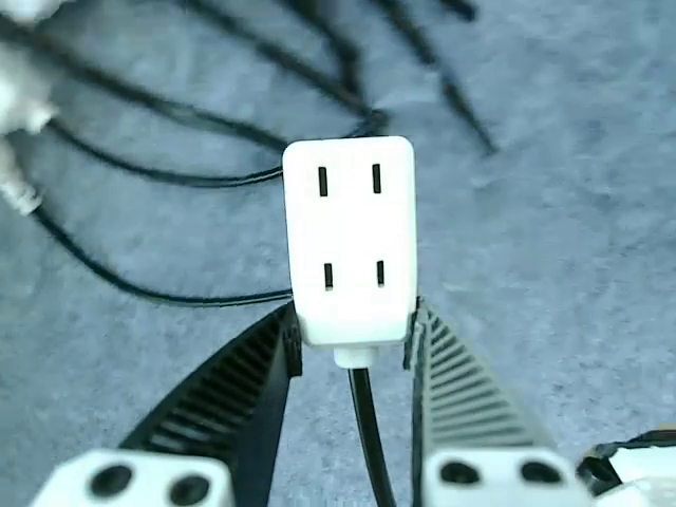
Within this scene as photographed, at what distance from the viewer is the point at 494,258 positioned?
0.209 meters

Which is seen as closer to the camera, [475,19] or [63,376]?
[475,19]

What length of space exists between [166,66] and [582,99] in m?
0.159

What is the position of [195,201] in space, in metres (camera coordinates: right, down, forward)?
(-0.063, -0.024, 0.207)

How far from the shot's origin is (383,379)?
23.7 centimetres

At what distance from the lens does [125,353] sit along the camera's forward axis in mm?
241

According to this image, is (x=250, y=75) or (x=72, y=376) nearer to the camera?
(x=250, y=75)

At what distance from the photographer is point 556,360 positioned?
0.739 feet

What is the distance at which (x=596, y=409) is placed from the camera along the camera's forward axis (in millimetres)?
233

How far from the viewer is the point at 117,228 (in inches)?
8.45

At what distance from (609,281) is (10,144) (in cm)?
26.3

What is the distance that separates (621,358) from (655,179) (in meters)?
0.085

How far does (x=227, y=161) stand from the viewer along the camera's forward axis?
19.9 cm

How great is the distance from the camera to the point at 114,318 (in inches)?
9.18

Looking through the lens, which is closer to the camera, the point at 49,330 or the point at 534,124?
the point at 534,124

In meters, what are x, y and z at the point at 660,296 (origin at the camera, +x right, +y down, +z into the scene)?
(0.139, 0.017, 0.208)

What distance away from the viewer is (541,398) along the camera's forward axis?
0.769 ft

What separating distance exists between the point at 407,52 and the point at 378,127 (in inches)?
1.14

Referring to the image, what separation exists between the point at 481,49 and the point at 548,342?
13.3cm

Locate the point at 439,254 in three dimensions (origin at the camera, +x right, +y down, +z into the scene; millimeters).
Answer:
(44, -1, 210)

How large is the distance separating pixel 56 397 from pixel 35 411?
0.018m
